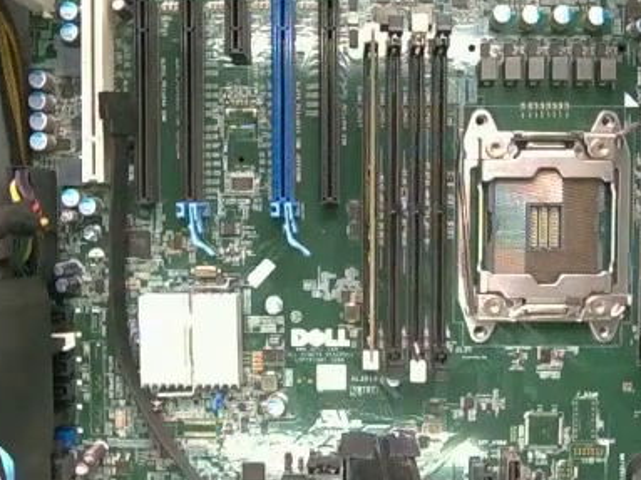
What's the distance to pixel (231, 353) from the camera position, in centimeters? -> 29.5
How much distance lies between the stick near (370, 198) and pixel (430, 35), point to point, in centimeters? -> 7.7
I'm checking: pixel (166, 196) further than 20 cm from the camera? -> Yes.
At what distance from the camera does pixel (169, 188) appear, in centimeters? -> 30.2
